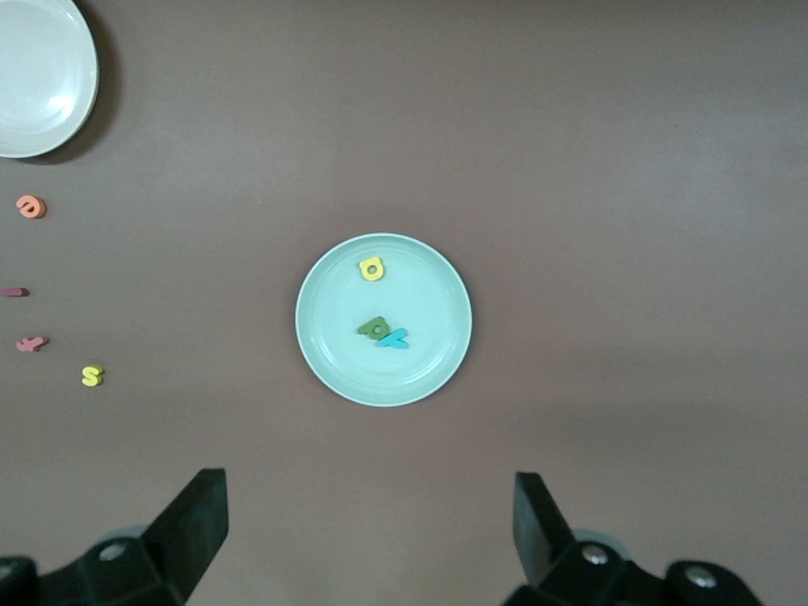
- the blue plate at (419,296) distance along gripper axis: 405 mm
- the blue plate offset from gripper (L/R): Right: 29 mm
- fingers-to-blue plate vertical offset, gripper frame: Up: 23 mm
